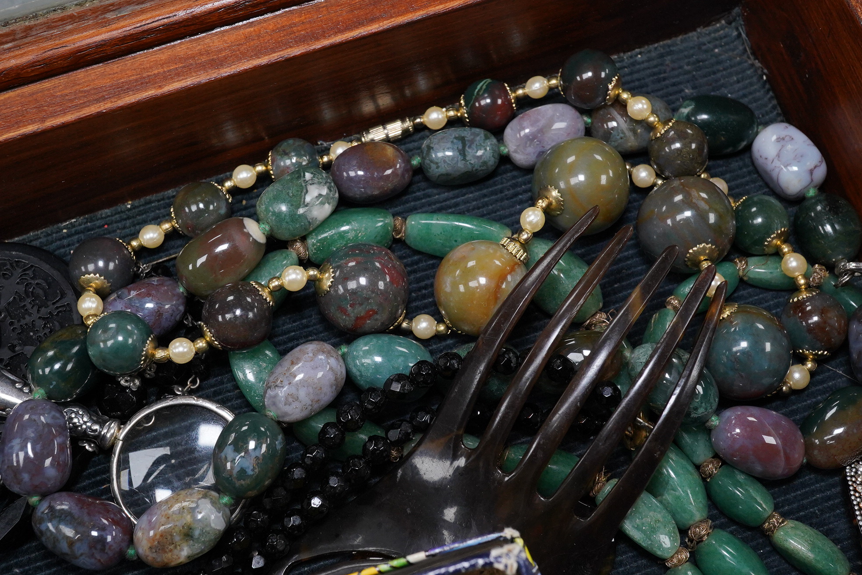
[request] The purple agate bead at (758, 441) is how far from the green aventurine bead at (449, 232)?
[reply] 6.8 cm
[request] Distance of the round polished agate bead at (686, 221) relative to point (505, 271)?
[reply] 3.5 cm
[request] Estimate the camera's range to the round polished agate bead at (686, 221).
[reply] 20.3 cm
